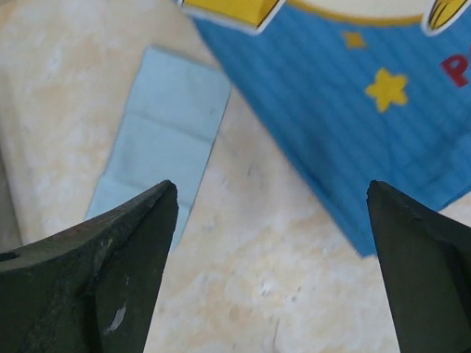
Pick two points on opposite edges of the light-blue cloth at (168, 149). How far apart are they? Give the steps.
Physical size ≈ 6.7 cm
Edge pixels: (119, 132), (206, 162)
Size in the image = √((206 - 119)² + (162 - 132)²) = 92 px
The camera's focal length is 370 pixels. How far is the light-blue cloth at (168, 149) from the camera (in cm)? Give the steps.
Depth = focal length × physical size / size in the image = 370 × 6.7 / 92 = 26.9 cm
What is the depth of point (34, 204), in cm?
26.8
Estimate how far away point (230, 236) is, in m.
0.258
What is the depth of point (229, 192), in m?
0.259
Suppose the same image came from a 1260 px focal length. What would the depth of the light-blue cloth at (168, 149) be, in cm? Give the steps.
Depth = focal length × physical size / size in the image = 1260 × 6.7 / 92 = 91.8 cm
